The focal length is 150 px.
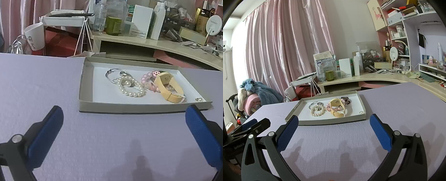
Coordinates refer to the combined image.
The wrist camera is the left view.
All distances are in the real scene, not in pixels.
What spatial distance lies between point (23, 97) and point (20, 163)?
0.826 ft

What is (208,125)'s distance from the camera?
0.233 ft

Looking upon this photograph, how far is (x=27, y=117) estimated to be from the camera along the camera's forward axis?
227 millimetres

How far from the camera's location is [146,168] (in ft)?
0.604

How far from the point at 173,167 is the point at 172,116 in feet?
0.394

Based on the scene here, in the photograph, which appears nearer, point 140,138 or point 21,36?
point 140,138

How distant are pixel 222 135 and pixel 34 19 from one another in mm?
1091

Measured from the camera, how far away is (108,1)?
0.684 meters

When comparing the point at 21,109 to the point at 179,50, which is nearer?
the point at 21,109

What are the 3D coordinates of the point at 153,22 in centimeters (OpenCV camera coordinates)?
(24.9, -40.2, 79.8)

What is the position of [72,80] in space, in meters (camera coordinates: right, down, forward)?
(-0.092, -0.023, 0.341)

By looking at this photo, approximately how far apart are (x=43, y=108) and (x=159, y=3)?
40.79 inches

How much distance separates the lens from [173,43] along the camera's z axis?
855 millimetres

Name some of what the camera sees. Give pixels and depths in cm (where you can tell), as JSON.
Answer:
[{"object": "lilac table", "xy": [4, 101], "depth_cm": 23.8}, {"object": "yellow strap", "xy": [167, 87]}, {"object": "silver hoop", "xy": [112, 74]}]

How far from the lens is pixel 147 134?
0.240m

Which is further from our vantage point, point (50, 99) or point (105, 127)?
point (50, 99)

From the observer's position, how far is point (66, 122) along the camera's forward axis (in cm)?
23.6

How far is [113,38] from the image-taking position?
0.708 metres
